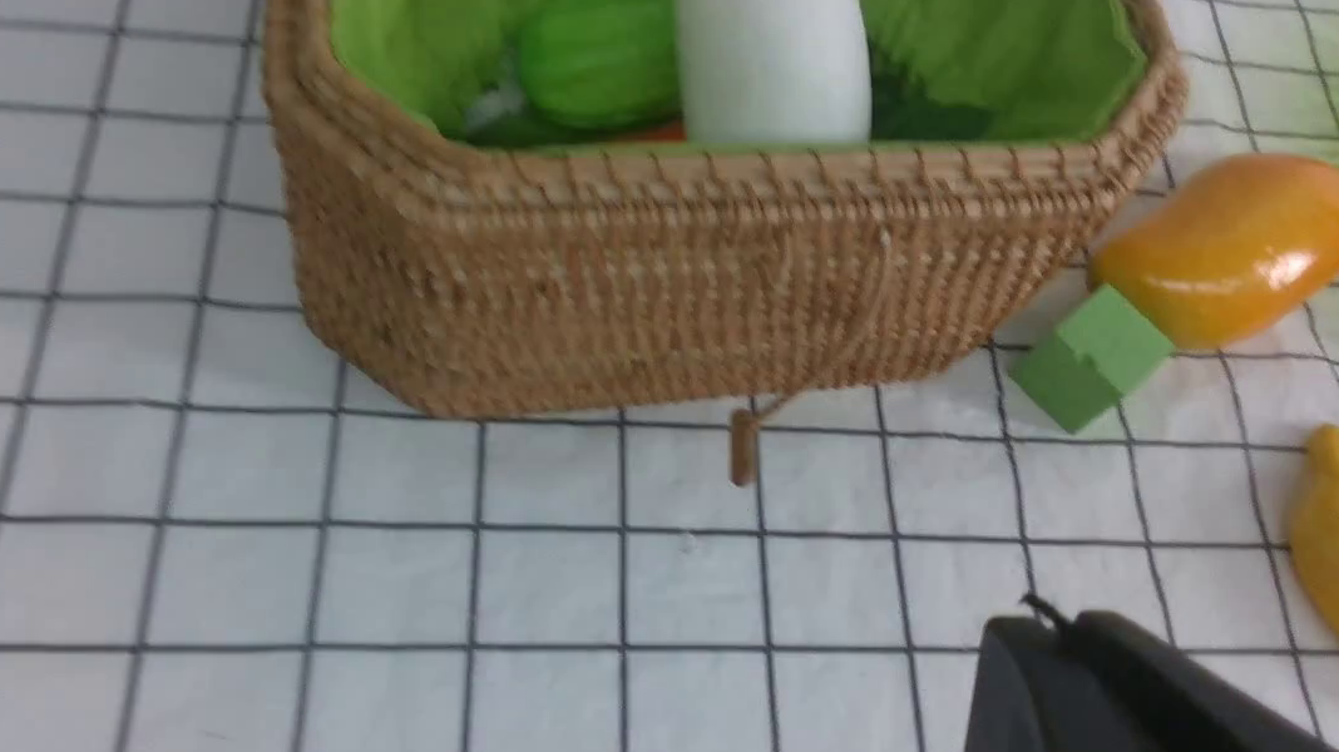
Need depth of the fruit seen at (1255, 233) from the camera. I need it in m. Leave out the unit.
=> 0.406
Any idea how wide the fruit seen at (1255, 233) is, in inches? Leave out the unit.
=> 2.4
